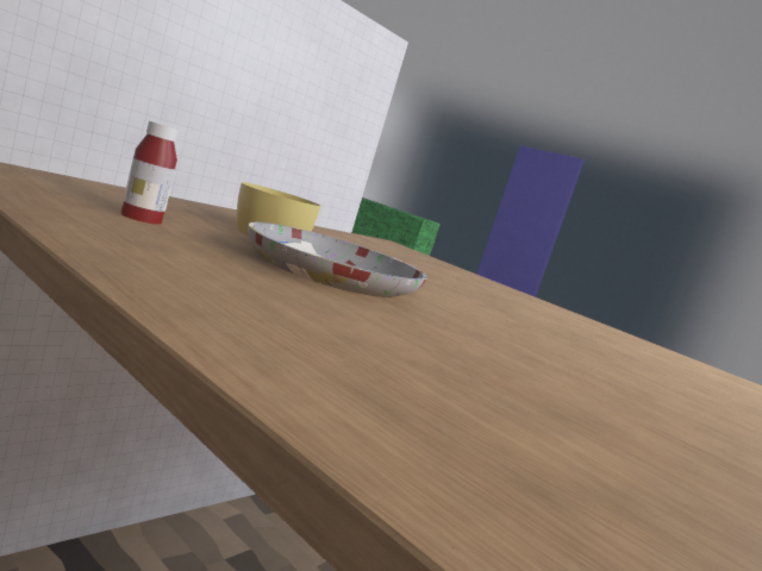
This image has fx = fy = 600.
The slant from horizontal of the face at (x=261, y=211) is 83°.
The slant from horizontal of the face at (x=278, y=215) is 83°.
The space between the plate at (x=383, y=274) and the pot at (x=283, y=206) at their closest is 0.015 m.
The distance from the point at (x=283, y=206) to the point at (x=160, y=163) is 0.168 m.
